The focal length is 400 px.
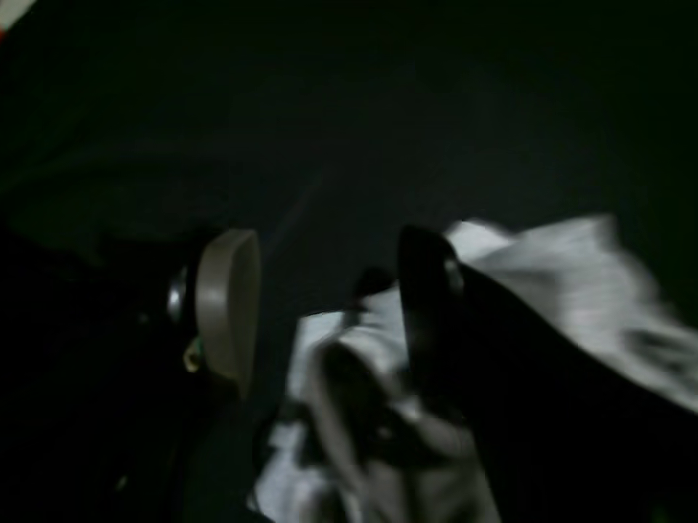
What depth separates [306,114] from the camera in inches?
11.85

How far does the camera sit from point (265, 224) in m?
0.273

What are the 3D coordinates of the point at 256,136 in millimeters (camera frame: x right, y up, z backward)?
(-71, 95, -300)

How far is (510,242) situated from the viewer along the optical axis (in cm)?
24.8

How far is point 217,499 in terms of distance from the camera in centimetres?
21.9

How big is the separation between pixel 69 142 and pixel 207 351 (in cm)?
34.1

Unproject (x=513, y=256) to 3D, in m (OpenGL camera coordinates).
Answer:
(0.097, 0.003, -0.245)

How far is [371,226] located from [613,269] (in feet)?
0.463

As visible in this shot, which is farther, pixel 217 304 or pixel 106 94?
pixel 106 94

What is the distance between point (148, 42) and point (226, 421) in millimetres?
338

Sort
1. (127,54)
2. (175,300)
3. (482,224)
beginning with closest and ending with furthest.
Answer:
(175,300) < (482,224) < (127,54)

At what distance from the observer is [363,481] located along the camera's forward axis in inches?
8.16

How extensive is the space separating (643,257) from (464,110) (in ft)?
0.469

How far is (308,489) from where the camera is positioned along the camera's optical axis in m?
0.211

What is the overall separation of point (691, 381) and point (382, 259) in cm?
16.7

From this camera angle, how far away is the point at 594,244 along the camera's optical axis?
0.795 feet

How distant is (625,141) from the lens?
0.858 feet

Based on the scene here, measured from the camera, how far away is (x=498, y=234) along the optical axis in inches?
9.88

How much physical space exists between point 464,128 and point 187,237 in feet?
0.684

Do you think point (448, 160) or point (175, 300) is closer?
point (175, 300)

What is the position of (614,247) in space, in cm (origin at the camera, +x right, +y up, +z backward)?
(15.3, 0.8, -24.1)

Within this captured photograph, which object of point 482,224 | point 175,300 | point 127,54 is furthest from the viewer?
point 127,54
